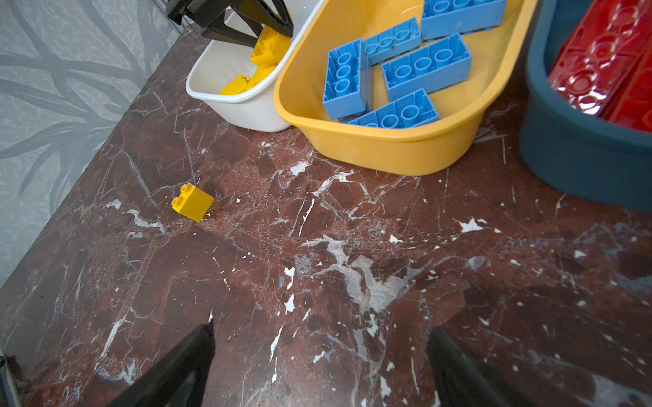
Along the image's vertical axis, the chunky yellow lego at (193, 202) is displaced from the white tub at (248, 109) in this direction: down.
Toward the white tub at (248, 109), the yellow tub at (419, 150) needs a camera-frame move of 13.3 centimeters left, 6.0 centimeters up and 9.4 centimeters forward.
The gripper backs away from the chunky yellow lego at (193, 202) by moving to the right.
toward the chunky yellow lego at (193, 202), the camera-relative depth direction for the yellow tub at (419, 150): farther
